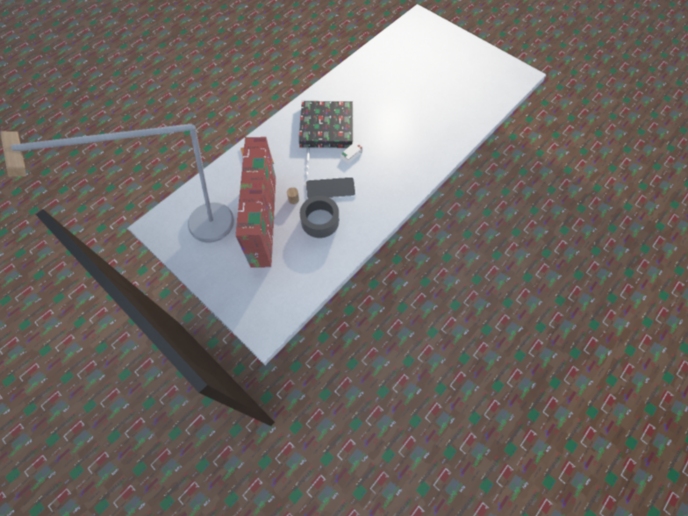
Input: Report the depth value at the phone at <331, 188>. (Unit: m) Return JSON.
Output: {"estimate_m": 1.22}
Input: If I'm looking through this camera, how far away is the box at <256, 203>? (Unit: m) Return JSON.
Output: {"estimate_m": 1.00}
Input: Find which of pixel <302, 213> and pixel <158, 154> lies farther from the camera. Return JSON.
Output: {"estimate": "pixel <158, 154>"}
